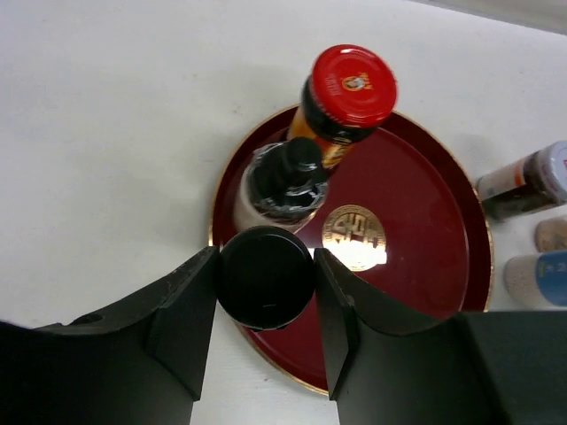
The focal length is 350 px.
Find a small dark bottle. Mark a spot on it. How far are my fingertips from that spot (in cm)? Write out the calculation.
Where the fingertips would meet: at (266, 255), depth ≈ 14.9 cm
Small dark bottle: at (284, 186), depth ≈ 23.1 cm
Forward = object depth - fingertip depth = 23.1 - 14.9 = 8.2 cm
Right of the fingertips ≈ 1.0 cm
Down from the fingertips ≈ -3.7 cm
Straight-line distance = sqrt(forward^2 + right^2 + down^2) = sqrt(8.2^2 + 1.0^2 + (-3.7)^2) = 9.1 cm
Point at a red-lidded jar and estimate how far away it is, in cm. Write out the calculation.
Location: (349, 93)
Edges: (308, 77), (373, 130)
Span in pixels = sqrt((373 - 308)^2 + (130 - 77)^2) = 84 px
Actual span ≈ 5.9 cm
Distance from the camera = focal length * actual span / span in pixels = 350 * 5.9 / 84 = 24.6 cm
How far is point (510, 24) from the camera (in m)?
0.510
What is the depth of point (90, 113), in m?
0.337
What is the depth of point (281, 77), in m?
0.397
